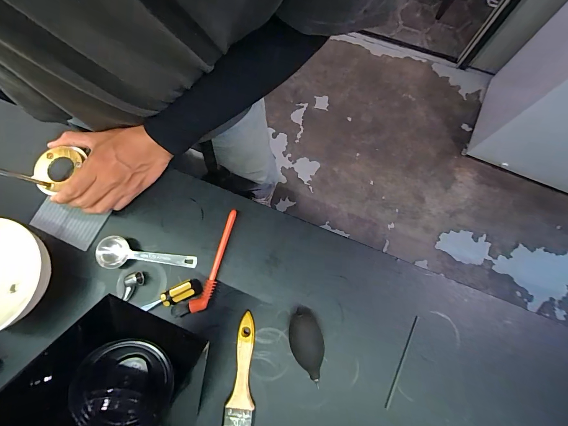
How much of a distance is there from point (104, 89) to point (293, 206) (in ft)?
3.704

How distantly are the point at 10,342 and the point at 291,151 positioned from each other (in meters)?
1.276

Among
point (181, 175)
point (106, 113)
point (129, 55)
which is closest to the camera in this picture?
point (129, 55)

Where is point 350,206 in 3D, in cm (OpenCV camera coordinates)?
(33.6, -3.5, 140.7)

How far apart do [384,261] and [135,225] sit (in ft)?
1.191

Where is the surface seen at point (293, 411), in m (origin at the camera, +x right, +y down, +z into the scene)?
(0.011, 0.249, 0.351)

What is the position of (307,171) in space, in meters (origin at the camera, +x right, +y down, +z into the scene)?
(0.122, -0.215, 1.444)

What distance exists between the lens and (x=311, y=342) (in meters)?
0.335

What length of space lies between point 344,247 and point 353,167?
1.116 m

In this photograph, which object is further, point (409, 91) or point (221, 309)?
point (409, 91)

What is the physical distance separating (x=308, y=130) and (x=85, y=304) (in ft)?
4.306

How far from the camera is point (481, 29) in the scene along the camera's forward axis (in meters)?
1.318

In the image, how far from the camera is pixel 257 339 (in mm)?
369

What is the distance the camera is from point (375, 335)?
370mm

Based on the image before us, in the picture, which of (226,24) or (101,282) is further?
(101,282)

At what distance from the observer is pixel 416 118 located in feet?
4.699

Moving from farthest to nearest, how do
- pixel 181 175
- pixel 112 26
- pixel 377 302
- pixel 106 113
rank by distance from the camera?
1. pixel 181 175
2. pixel 377 302
3. pixel 106 113
4. pixel 112 26

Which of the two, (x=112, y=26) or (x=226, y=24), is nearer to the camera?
(x=112, y=26)

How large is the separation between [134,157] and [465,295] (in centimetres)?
49.5

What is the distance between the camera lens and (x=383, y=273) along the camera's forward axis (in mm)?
389

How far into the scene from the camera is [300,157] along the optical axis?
57.95 inches

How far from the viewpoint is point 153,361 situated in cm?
26.9

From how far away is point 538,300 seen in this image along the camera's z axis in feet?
5.218
